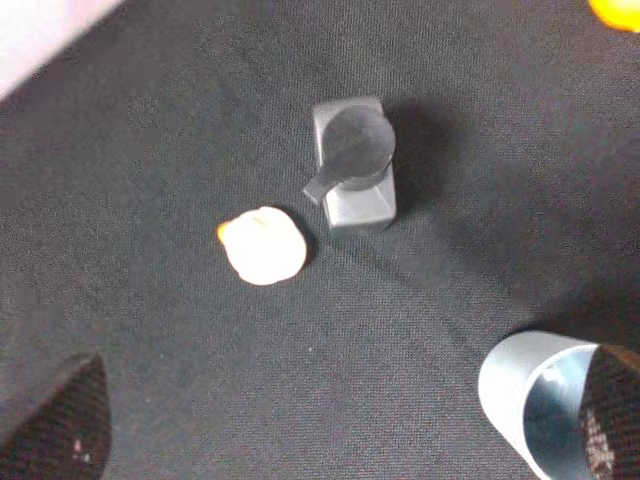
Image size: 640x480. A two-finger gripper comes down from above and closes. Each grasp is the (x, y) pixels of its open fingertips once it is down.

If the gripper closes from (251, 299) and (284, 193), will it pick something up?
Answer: Yes

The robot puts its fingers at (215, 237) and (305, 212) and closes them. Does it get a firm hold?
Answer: Yes

